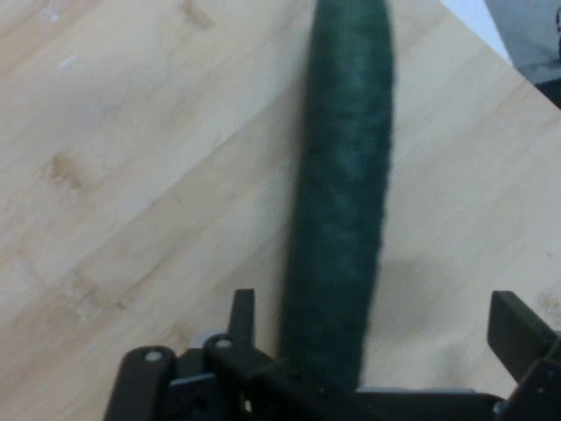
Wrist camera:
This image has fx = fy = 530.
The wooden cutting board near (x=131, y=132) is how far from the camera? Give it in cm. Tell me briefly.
About 24.7 cm.
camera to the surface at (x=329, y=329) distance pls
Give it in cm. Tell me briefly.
Roughly 20.8 cm.
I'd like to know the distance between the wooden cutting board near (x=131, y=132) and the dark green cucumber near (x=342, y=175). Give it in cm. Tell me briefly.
They're about 10.1 cm apart.
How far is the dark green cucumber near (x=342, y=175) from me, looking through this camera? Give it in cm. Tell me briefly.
I'd say 21.9 cm.
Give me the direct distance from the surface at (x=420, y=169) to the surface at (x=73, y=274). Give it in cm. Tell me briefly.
Straight line: 16.0 cm.
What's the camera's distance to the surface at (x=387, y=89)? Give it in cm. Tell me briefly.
23.3 cm.
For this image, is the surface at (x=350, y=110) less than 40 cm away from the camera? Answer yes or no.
yes
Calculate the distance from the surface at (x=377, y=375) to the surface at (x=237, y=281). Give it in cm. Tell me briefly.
Approximately 7.0 cm.
